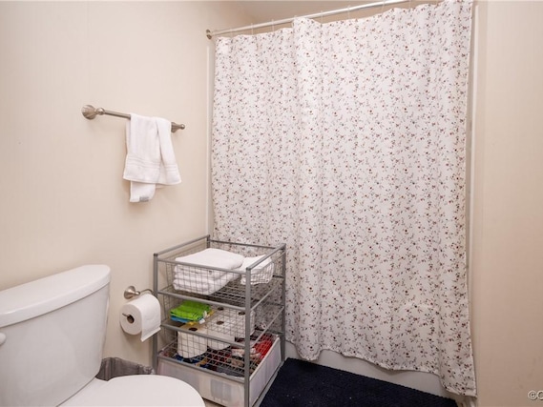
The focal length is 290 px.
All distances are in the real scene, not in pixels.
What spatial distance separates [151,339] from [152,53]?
1.44m

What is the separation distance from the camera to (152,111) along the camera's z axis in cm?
144

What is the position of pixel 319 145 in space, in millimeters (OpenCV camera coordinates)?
(267, -323, 1587)

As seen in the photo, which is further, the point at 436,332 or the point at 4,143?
the point at 436,332

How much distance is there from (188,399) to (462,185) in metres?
1.42

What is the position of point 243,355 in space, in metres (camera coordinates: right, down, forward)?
(-0.14, 0.75, 1.44)

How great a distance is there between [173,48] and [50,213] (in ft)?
3.42

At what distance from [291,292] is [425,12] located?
5.38 ft

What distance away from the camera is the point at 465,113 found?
4.29 ft

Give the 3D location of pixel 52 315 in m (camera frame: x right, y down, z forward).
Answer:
(-0.62, 0.32, 0.85)

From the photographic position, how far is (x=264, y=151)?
175 cm

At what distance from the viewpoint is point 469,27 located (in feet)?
4.20

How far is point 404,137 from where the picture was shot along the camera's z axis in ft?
4.79

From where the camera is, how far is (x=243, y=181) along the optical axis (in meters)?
1.80

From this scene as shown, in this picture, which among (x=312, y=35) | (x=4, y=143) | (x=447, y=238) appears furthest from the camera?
(x=312, y=35)

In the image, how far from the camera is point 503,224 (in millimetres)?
1101

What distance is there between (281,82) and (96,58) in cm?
92

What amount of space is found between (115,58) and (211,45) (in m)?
0.78

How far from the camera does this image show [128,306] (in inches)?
48.9

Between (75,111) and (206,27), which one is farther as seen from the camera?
(206,27)

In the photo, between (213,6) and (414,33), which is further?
(213,6)

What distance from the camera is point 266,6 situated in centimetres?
201

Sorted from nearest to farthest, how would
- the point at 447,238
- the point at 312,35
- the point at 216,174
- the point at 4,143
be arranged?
the point at 4,143 < the point at 447,238 < the point at 312,35 < the point at 216,174
